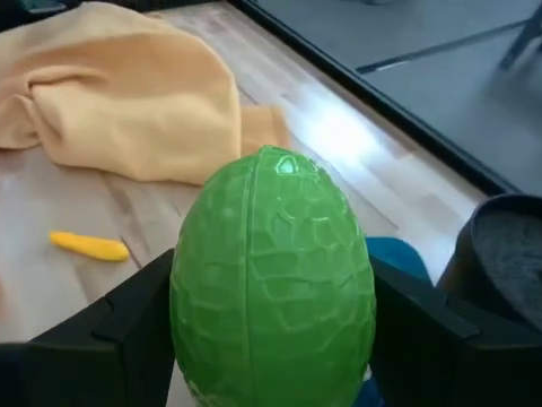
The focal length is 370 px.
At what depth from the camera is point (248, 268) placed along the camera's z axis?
0.07 metres

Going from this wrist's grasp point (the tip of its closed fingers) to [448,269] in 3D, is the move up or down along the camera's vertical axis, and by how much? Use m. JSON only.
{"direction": "down", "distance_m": 0.030}

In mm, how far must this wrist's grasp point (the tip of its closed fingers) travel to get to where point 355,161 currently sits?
347

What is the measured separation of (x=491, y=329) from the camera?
0.215ft

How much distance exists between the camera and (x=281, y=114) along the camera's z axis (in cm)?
42.6

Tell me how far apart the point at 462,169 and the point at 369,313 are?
41.9cm

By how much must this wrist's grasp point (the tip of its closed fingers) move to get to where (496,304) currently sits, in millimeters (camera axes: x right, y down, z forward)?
(133, 43, 122)

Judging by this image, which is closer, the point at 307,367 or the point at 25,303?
the point at 307,367

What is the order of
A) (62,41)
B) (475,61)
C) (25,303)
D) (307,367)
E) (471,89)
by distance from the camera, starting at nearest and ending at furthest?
(307,367) → (25,303) → (62,41) → (471,89) → (475,61)

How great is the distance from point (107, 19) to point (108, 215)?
0.26m

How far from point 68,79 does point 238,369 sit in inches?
17.08

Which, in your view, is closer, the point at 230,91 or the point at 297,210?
the point at 297,210

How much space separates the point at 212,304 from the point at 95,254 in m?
0.25

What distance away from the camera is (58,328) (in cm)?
5.9

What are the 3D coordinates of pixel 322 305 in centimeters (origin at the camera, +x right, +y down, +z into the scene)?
(1.0, 1.9, 7.1)

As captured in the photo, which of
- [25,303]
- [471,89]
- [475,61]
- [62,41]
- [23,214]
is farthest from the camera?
[475,61]

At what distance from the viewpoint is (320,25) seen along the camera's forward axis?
2.79 metres

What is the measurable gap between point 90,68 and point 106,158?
0.478 feet

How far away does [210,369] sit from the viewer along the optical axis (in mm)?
73

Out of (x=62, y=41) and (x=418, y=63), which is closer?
(x=62, y=41)

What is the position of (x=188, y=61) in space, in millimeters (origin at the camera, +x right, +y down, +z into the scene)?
(-100, -170, 432)

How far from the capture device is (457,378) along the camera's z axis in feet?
0.21

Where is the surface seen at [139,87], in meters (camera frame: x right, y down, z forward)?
(-0.157, -0.138, 0.423)

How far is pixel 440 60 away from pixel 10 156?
9.680 feet

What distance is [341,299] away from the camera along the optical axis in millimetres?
74

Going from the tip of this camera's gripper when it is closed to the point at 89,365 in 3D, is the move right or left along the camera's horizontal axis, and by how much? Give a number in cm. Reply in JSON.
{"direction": "left", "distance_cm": 2.5}

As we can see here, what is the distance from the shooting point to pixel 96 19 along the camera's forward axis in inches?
16.84
